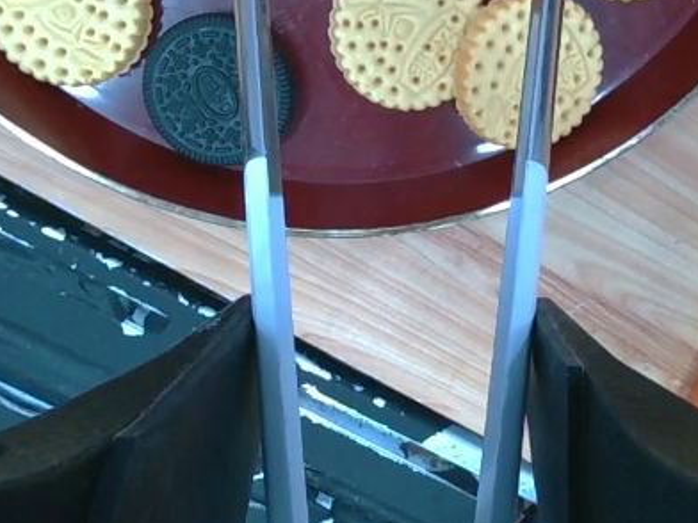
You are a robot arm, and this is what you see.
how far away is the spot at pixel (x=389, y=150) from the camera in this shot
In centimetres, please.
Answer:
24.9 cm.
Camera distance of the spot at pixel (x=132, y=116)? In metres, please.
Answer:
0.246 m.
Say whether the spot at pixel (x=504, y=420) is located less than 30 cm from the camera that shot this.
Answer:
Yes.
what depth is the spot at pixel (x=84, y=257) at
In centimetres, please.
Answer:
27.4 cm.
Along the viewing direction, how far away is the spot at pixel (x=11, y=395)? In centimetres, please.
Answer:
29.3 cm.
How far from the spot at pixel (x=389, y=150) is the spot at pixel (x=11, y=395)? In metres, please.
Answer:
0.165 m.
